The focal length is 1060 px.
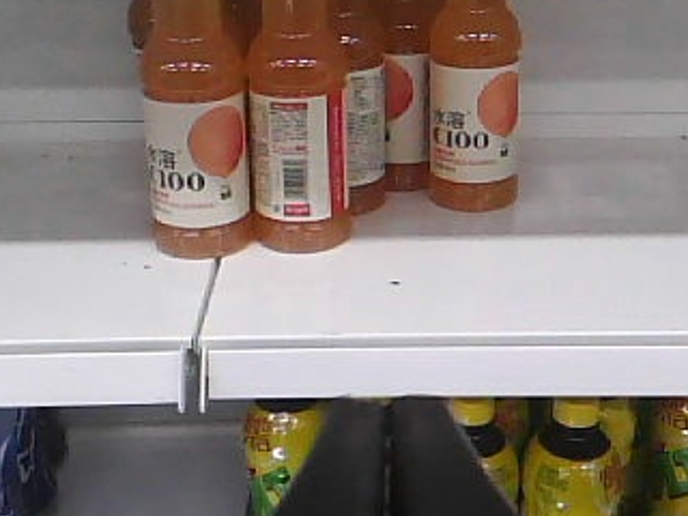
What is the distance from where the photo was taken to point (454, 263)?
0.668 m

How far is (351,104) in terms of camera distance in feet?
2.263

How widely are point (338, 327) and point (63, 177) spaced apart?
1.038ft

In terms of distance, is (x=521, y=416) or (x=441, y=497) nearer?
(x=441, y=497)

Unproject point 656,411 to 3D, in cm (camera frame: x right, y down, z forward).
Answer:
(22.8, 11.2, 77.9)

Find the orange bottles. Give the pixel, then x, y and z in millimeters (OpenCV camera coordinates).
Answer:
[302, 95], at (-26, -98, 640)

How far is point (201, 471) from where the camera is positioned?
97.1cm

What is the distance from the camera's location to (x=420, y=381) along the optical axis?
0.590 metres

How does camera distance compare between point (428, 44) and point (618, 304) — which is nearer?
point (618, 304)

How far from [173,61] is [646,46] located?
41.5cm

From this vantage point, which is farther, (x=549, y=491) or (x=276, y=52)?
(x=549, y=491)

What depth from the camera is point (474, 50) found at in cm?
69.9

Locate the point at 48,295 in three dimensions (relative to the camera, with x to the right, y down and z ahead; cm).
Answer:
(-17.4, 2.2, 63.9)

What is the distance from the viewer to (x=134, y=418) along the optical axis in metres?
1.025

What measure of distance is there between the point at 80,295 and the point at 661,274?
0.350 metres

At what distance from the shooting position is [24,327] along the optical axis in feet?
1.984

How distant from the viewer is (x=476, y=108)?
711mm

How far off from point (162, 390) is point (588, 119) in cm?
45.8
